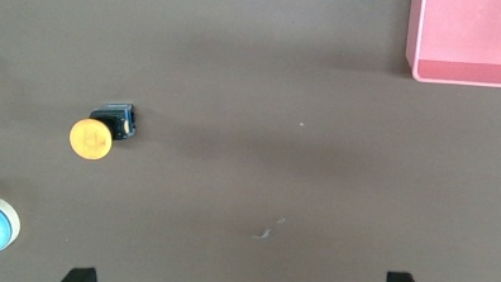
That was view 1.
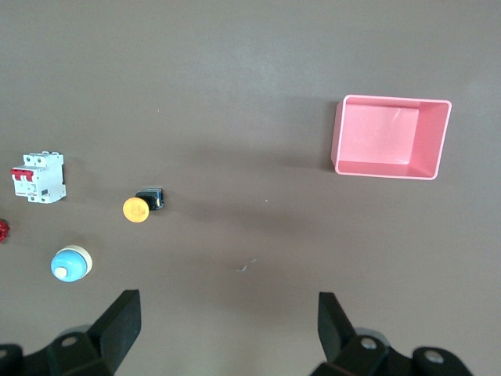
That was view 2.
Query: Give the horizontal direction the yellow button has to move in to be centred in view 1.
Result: right
